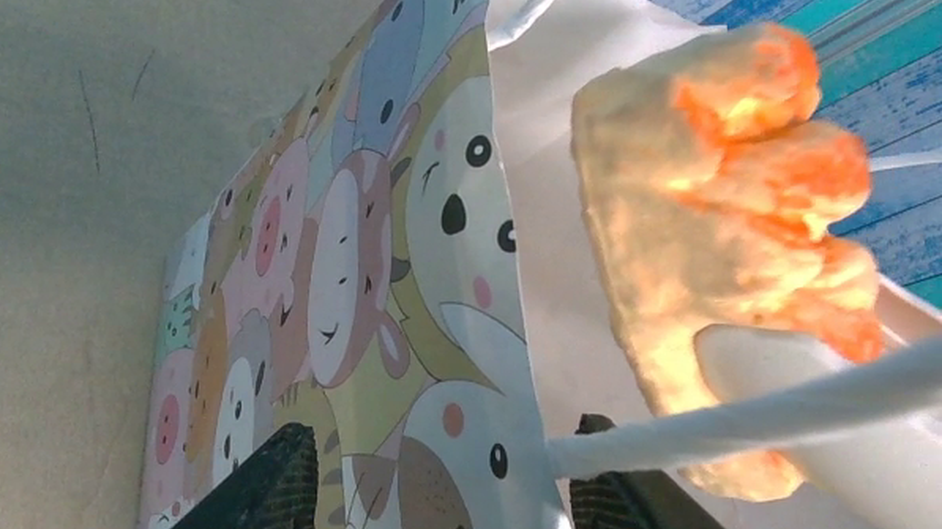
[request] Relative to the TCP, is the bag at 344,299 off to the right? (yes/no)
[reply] No.
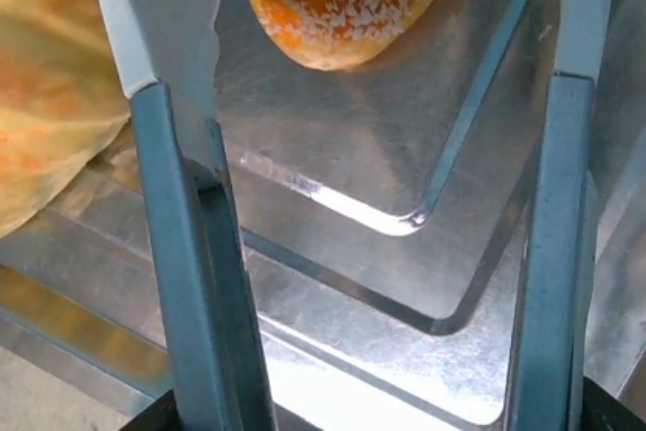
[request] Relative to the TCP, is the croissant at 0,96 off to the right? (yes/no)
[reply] No.
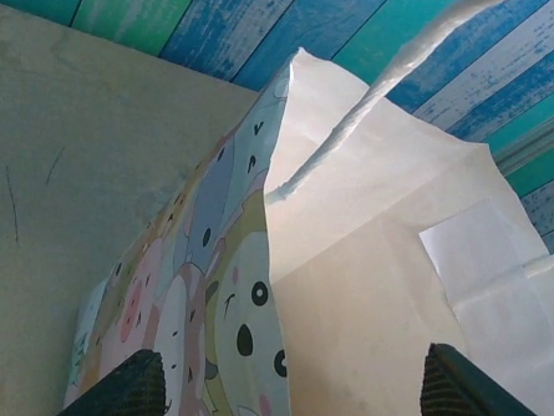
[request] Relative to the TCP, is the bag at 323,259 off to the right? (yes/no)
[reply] Yes.
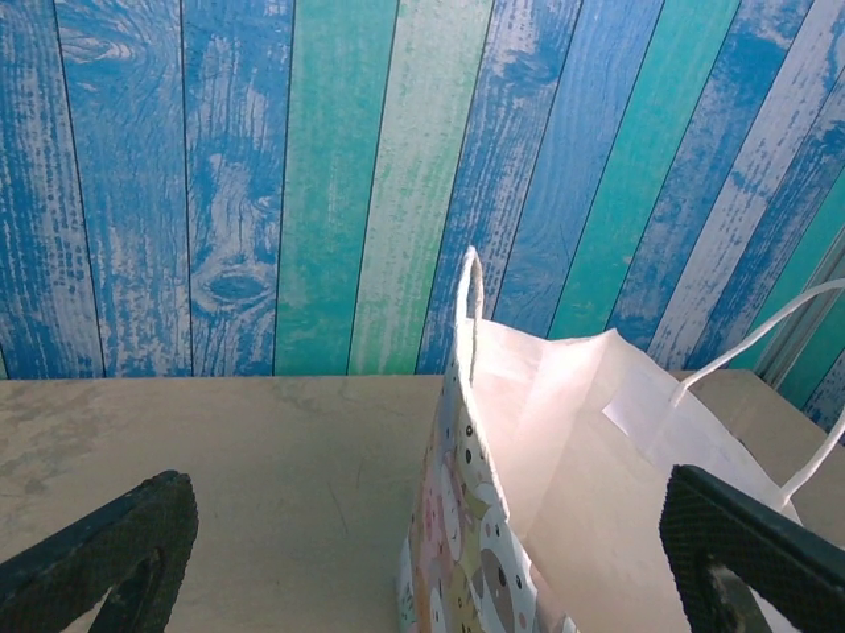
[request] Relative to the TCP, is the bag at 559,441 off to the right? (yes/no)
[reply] Yes.
